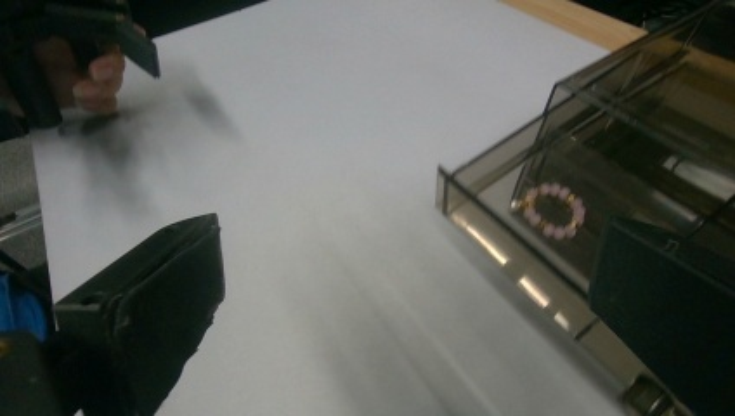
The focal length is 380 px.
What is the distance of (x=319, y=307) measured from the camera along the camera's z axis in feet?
0.737

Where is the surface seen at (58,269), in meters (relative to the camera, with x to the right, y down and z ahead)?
(-0.212, 0.043, 0.256)

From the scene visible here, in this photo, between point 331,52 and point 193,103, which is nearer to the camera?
point 193,103

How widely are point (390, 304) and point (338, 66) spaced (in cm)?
25.6

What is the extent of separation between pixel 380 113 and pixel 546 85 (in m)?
0.152

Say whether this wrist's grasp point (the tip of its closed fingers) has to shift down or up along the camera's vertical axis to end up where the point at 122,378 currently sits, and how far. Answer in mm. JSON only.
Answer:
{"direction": "down", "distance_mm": 20}

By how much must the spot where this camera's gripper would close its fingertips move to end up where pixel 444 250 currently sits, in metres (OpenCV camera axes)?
(0.041, 0.021, 0.130)

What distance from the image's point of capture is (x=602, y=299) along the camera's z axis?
3.26 inches

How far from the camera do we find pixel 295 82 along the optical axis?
36.7 cm

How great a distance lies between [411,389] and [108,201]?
26.3cm

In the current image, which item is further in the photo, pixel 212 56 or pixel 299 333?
pixel 212 56

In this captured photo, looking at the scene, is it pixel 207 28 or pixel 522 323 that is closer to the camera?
pixel 522 323

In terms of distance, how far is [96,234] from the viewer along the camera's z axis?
0.892 ft

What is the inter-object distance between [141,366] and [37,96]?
0.346 metres

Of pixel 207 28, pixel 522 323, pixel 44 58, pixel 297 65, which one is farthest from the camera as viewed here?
pixel 207 28

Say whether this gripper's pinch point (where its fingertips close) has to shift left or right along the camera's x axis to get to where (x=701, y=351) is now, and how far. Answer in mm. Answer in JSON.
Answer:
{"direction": "right", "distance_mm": 48}

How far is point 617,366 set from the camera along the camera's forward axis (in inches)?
4.88

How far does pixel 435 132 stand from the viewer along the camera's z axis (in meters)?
0.309

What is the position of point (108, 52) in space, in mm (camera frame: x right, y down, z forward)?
(-200, -120, 289)

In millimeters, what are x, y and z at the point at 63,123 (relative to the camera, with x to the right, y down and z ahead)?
(-291, -80, 358)

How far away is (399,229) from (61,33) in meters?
0.273

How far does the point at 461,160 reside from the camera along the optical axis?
0.288 meters

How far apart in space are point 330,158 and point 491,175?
154 millimetres

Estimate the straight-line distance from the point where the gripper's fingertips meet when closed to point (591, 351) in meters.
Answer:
0.085

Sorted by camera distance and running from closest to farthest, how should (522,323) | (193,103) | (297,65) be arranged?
1. (522,323)
2. (193,103)
3. (297,65)

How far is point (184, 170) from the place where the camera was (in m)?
0.304

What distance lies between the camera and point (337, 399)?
7.60 inches
